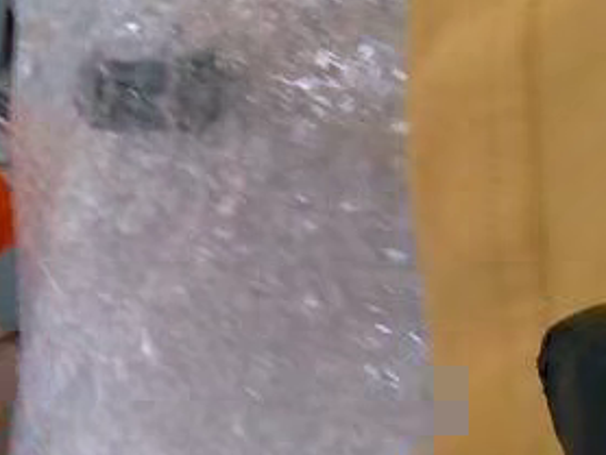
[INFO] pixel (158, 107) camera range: 0.203 m
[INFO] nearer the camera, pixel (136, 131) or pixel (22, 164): pixel (136, 131)
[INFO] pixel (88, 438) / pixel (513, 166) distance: 0.161 m
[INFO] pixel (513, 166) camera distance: 0.136 m
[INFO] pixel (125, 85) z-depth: 0.211 m
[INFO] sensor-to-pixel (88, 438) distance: 0.247 m
